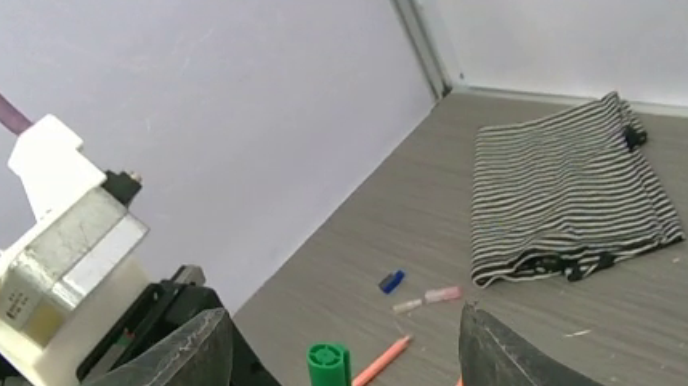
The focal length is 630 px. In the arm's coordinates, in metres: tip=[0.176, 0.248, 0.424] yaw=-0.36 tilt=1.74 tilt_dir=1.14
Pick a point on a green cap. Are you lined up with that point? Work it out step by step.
Green cap: pixel (327, 359)
Where the gripper would land if lowered straight down: below the image
Offset right in the image: about -0.023 m
Offset up in the image: about 0.025 m
Image right, in the arm's axes = (cos(yaw), sin(yaw)) = (cos(-0.36), sin(-0.36)) = (0.936, -0.352)
Image up, in the arm's axes = (-sin(yaw), cos(yaw)) = (0.352, 0.936)
Move = offset right * image right + offset up * image up = -0.023 * (0.936, -0.352) + 0.025 * (0.352, 0.936) = (-0.013, 0.031) m
New position = tip + move = (0.176, 0.248) + (-0.013, 0.031) = (0.163, 0.279) m
Length of the move = sqrt((-0.013)^2 + 0.031^2) = 0.034 m
Lined up (within 0.02 m)? 0.034 >= 0.02, so no
